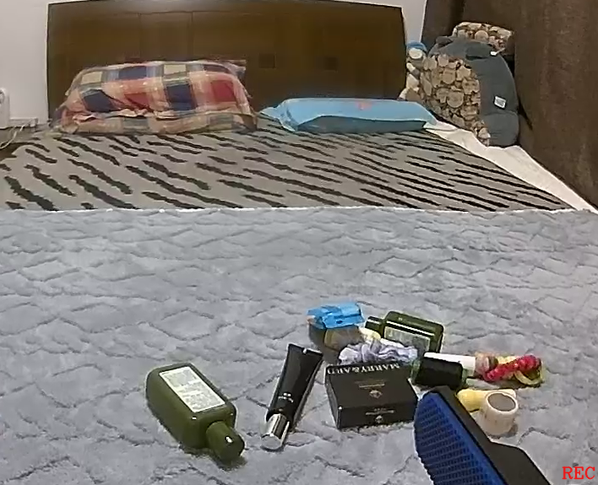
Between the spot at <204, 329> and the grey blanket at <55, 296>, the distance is 19.5 centimetres.
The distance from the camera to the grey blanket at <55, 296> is 57.8 centimetres.
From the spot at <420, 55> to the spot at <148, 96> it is 115.6 centimetres.
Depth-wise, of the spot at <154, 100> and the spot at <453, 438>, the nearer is the spot at <453, 438>.
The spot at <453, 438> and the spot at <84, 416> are 37.3 centimetres apart.
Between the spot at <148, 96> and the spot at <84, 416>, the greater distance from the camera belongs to the spot at <148, 96>.
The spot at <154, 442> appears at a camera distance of 38.1 centimetres.
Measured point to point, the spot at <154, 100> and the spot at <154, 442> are 142.6 centimetres apart.
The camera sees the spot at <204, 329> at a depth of 55.2 centimetres.
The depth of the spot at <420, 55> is 207.3 centimetres.
